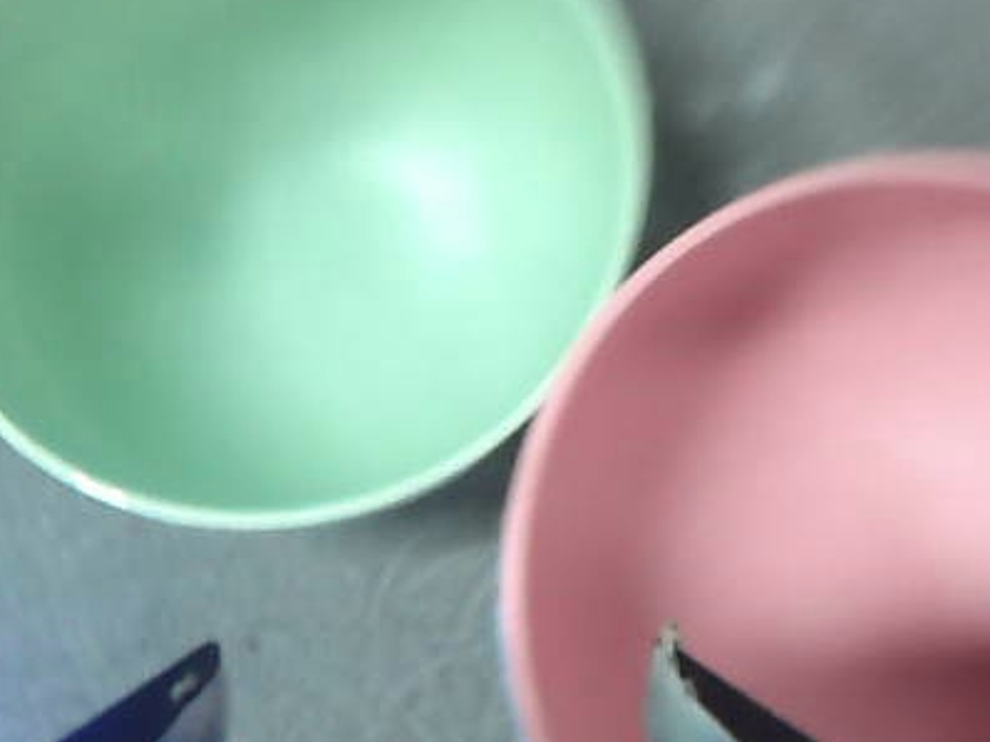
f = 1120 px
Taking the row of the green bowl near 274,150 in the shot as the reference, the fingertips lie below it.
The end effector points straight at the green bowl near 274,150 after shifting 43 millimeters left and 41 millimeters up.
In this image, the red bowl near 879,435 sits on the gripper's right.
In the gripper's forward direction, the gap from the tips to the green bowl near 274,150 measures 190 millimeters.
